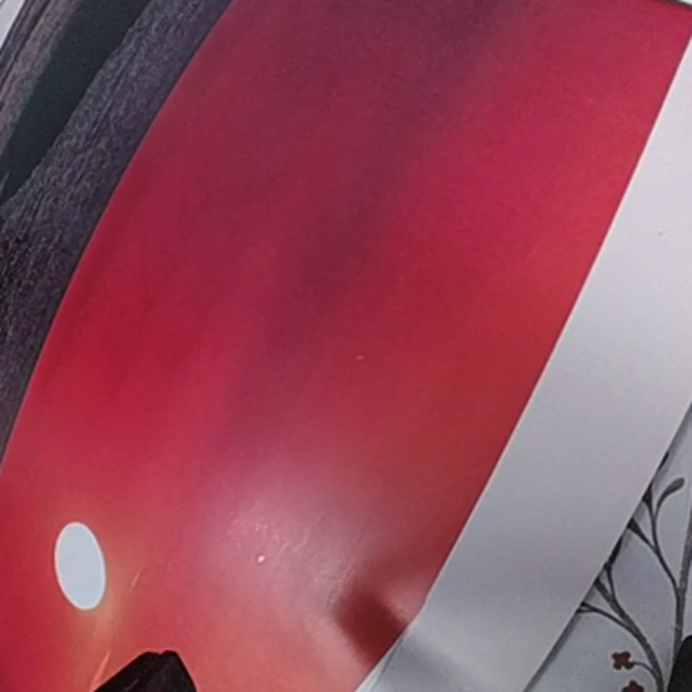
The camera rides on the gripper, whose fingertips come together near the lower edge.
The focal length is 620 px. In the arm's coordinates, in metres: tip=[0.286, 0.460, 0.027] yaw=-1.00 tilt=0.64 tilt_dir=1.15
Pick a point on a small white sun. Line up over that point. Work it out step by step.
Small white sun: at (79, 558)
Going straight down, the gripper lands at: (461, 655)
Gap right in the picture ≈ -0.111 m
Gap up in the picture ≈ 0.007 m
Picture right, in the arm's axes = (cos(yaw), sin(yaw)) = (cos(-1.00), sin(-1.00)) = (0.540, -0.841)
Picture up, in the arm's axes = (-sin(yaw), cos(yaw)) = (0.841, 0.540)
Move = gap right · picture right + gap up · picture up = -0.111 · (0.540, -0.841) + 0.007 · (0.841, 0.540) = (-0.054, 0.097) m
Target = tip + move = (0.286, 0.460) + (-0.054, 0.097) = (0.232, 0.557) m
Length of the move = √((-0.054)² + 0.097²) = 0.111 m
Lined up already (within 0.02 m)? 0.111 ≥ 0.02, so no
